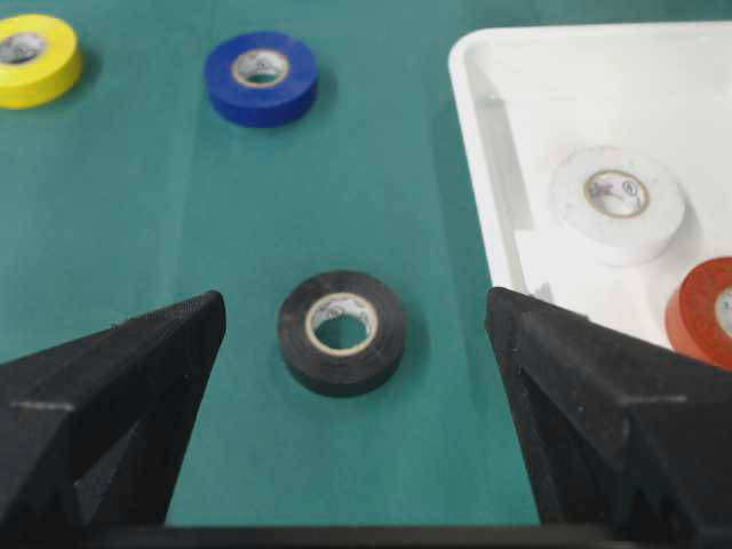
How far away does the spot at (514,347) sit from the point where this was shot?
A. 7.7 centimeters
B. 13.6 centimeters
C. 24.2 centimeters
B
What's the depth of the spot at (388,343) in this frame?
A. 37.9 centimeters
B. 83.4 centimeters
A
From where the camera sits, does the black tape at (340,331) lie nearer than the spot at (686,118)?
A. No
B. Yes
B
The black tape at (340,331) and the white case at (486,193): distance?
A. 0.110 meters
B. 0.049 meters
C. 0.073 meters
A
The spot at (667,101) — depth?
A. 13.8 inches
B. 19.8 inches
B
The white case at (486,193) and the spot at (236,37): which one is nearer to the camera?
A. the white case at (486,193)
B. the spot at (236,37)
A
